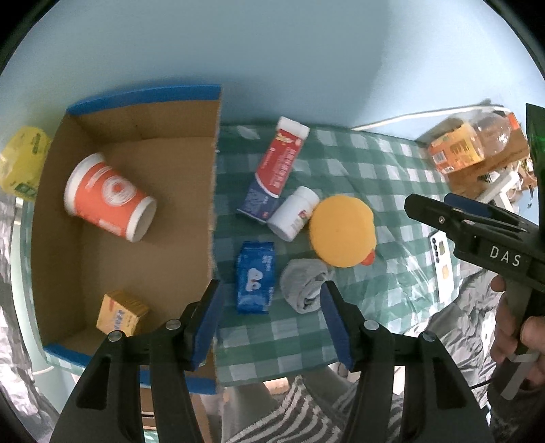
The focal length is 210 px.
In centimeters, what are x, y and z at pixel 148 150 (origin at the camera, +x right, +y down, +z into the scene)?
(-18.0, -11.7, 25.2)

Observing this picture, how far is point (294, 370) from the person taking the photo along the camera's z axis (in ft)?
0.857

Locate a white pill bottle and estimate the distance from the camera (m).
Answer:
(292,212), 0.259 m

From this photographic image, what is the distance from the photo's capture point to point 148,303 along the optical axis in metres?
0.234

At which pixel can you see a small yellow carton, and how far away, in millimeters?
(121, 313), 188 millimeters

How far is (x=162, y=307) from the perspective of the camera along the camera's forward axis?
23.8 centimetres

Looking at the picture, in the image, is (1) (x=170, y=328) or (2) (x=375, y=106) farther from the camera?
(2) (x=375, y=106)

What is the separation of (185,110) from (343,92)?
0.215 meters

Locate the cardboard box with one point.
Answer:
(214,170)

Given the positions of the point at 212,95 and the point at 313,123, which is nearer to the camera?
the point at 212,95

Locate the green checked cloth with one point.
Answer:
(374, 177)

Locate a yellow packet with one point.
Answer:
[22,163]

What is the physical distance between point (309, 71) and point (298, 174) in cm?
14.7

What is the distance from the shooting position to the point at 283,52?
167mm

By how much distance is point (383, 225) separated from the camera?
295 mm

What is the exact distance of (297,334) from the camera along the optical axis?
26.8 centimetres

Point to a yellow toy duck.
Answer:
(342,232)

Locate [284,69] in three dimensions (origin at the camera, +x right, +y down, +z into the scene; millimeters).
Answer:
(15, -189, 192)

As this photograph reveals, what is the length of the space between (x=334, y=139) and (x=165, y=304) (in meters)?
0.349

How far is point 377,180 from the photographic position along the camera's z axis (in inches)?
11.86

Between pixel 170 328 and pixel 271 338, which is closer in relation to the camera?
pixel 170 328

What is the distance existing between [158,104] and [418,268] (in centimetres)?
46.1

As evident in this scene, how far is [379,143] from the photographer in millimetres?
312
